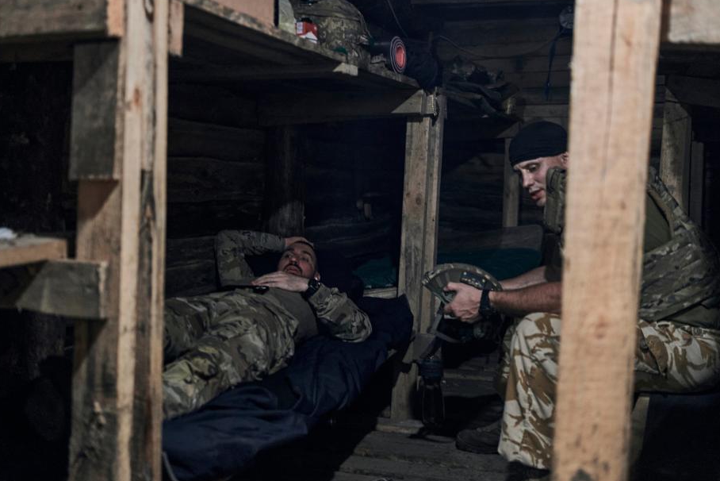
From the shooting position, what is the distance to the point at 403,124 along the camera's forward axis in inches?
328

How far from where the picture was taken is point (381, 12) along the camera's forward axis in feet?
23.7

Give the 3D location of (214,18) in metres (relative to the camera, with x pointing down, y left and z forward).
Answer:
(-0.81, 0.53, 2.93)

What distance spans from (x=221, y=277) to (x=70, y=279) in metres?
2.69

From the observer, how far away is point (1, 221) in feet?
11.5

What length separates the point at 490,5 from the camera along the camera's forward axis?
8.06 meters

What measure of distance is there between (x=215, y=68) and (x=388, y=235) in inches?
165

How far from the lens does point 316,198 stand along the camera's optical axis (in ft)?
21.9

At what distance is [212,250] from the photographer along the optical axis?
5.25 meters

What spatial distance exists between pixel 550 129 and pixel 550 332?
1220 mm

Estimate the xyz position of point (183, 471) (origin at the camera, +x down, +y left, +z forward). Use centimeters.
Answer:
(79, 61, 283)

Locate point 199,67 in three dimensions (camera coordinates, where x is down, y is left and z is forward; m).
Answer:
(-0.91, 0.84, 4.20)

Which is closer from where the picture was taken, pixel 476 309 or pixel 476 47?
pixel 476 309

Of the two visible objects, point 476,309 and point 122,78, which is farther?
point 476,309

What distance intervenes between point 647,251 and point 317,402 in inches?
69.7

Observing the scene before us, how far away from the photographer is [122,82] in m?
2.35

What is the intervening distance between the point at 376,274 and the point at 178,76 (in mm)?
2766

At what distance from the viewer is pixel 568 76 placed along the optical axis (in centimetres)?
801

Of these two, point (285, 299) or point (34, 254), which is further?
point (285, 299)

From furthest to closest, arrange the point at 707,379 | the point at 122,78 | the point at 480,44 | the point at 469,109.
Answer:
the point at 480,44, the point at 469,109, the point at 707,379, the point at 122,78

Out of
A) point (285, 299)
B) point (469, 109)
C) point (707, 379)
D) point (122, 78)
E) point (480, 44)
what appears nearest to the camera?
point (122, 78)

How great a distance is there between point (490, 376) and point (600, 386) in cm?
491

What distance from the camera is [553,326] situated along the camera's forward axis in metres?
3.69
